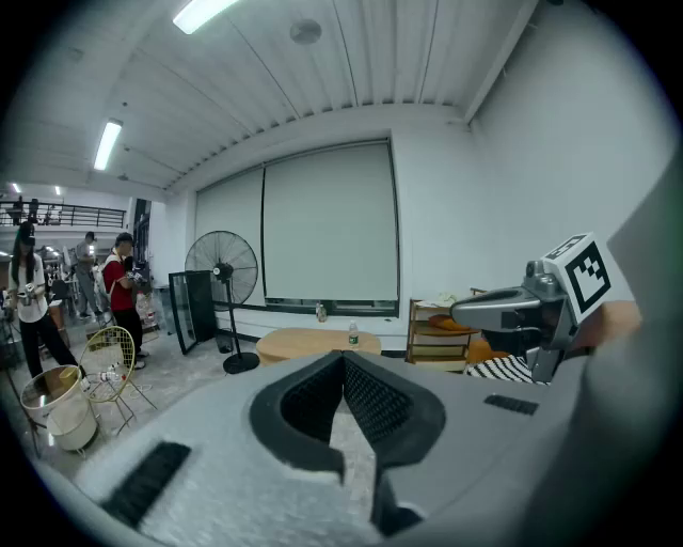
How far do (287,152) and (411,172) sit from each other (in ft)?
5.481

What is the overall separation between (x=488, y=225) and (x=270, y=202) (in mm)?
2675

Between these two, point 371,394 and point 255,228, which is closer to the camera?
point 371,394

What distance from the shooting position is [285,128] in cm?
164.8

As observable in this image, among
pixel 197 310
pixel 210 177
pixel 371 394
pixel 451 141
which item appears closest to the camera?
pixel 371 394

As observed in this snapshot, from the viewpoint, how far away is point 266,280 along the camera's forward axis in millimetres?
2126

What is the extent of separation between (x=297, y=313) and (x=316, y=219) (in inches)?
51.09

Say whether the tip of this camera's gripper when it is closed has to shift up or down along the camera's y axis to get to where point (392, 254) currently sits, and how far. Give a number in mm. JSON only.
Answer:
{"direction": "up", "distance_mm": 274}

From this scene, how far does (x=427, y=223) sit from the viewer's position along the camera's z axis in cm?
147.4

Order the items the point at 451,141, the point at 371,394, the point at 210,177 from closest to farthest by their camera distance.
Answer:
1. the point at 371,394
2. the point at 451,141
3. the point at 210,177

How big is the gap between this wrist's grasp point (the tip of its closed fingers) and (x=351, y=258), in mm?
1775

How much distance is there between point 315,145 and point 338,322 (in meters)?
2.288

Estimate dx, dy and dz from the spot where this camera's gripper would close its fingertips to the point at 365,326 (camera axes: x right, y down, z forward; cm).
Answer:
(23.9, 52.0, 161.0)

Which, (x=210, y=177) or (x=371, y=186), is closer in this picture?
(x=371, y=186)

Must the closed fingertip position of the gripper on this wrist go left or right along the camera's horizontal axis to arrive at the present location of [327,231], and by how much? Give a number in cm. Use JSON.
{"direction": "left", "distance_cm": 19.9}

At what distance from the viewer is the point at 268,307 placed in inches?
92.13

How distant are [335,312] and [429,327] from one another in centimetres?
118.1

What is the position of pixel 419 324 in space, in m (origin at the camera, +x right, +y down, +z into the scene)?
(0.757, 0.492, 1.467)

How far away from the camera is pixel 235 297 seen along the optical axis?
1.488 meters

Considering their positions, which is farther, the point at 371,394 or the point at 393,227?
the point at 393,227

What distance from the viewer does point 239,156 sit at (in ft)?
6.063

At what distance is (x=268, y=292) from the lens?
2132mm

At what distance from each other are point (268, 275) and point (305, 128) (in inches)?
78.98

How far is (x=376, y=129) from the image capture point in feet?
4.984

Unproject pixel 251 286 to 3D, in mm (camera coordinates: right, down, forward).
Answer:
(-903, 123, 1466)

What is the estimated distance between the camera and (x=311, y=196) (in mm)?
1903

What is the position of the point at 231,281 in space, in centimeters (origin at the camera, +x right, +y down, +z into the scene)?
(-116.5, 7.5, 148.7)
